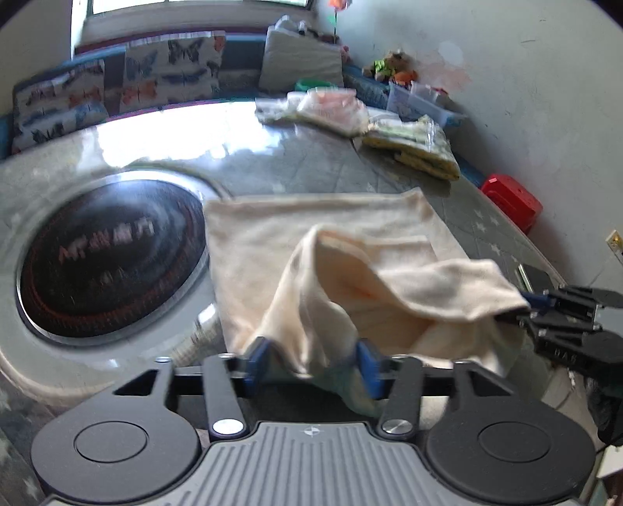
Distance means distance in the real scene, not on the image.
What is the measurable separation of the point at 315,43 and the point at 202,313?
2184mm

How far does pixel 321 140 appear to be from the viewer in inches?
18.24

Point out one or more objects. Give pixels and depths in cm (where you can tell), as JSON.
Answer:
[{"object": "red stool", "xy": [512, 200], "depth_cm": 109.7}, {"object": "cream garment", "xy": [323, 241]}, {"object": "round black cooktop", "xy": [105, 257], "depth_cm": 23.0}]

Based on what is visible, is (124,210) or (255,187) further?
(255,187)

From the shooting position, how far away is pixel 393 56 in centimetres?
157.2

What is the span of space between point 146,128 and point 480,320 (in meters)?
0.556

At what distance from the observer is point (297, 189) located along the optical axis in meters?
0.347

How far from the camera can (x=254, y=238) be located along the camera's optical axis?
0.269 metres

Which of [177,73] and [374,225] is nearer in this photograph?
[374,225]

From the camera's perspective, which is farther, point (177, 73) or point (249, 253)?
point (177, 73)

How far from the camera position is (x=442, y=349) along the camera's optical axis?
0.674ft

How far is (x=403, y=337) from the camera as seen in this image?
207mm

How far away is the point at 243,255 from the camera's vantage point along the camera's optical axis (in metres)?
0.254

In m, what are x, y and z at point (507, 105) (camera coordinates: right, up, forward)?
(1.097, 0.966, 1.183)

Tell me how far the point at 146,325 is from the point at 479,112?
190.2cm

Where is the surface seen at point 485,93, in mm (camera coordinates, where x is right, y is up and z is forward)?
(1012, 1074, 1257)

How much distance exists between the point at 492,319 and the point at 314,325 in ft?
0.593

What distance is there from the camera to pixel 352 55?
194.3 cm
